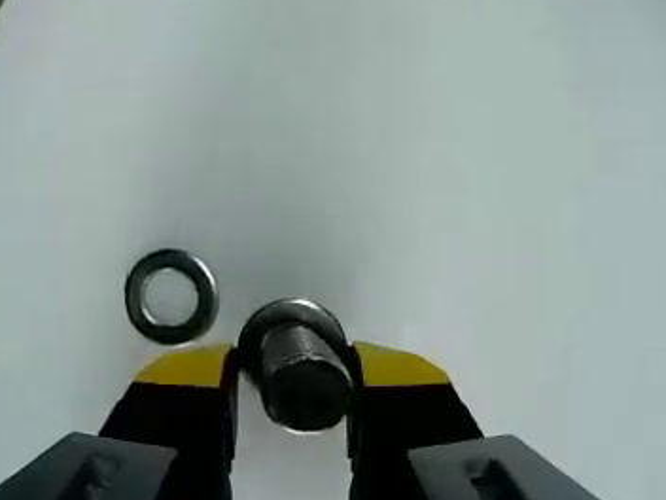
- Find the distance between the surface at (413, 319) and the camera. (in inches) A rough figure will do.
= 6
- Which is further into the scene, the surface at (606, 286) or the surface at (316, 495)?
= surface at (606, 286)
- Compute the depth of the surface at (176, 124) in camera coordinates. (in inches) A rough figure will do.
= 6
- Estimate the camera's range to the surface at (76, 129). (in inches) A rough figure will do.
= 6
